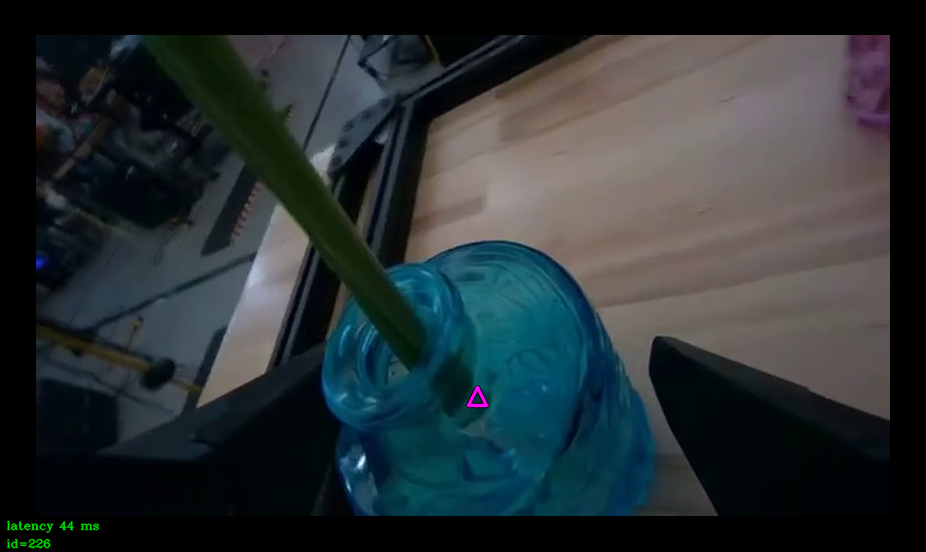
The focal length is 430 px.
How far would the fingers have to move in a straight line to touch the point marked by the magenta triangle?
The point marked by the magenta triangle is 26 mm away.
